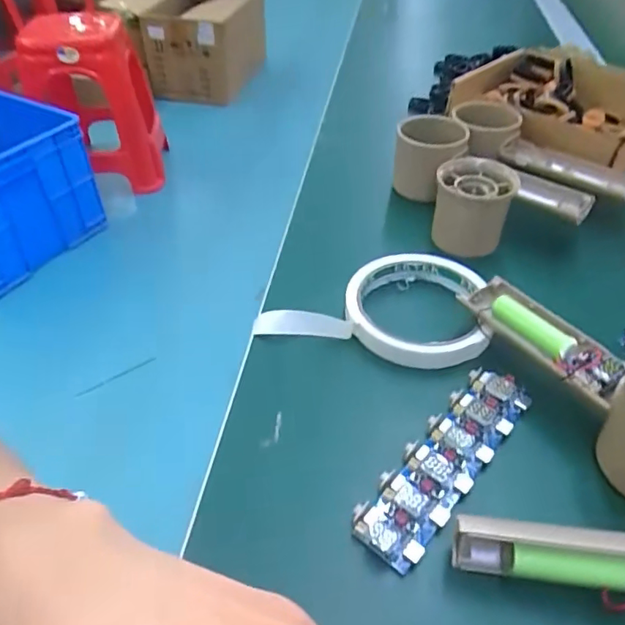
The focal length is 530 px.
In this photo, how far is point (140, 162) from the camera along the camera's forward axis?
1.535m

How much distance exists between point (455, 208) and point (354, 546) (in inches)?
9.49

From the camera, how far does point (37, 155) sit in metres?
1.242

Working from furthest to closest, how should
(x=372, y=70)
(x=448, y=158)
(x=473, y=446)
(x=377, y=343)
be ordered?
(x=372, y=70) > (x=448, y=158) > (x=377, y=343) > (x=473, y=446)

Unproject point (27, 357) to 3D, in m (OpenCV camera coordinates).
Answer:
(-0.840, 0.133, 1.564)

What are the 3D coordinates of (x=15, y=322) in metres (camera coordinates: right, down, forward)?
(-0.824, 0.027, 1.469)

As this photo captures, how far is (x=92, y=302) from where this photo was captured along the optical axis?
1.616 metres

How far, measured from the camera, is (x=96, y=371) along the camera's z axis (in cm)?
169.4

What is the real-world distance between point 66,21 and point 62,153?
32.6 cm

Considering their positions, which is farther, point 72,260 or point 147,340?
point 147,340

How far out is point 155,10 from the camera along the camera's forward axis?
1.690 metres

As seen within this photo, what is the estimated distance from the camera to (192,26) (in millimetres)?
1615

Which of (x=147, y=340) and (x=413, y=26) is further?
(x=147, y=340)

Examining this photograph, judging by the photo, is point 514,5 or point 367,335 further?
point 514,5

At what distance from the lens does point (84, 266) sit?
1.540 metres

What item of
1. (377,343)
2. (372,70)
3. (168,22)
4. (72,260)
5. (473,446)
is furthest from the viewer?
(168,22)

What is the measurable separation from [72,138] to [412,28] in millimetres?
812

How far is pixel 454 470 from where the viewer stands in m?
0.264

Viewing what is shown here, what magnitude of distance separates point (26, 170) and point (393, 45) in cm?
88.4

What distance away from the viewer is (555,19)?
1.147m

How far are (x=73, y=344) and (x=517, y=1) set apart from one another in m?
1.484

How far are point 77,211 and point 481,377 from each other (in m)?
1.376

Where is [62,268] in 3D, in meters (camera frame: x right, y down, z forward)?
(-0.709, -0.124, 1.505)
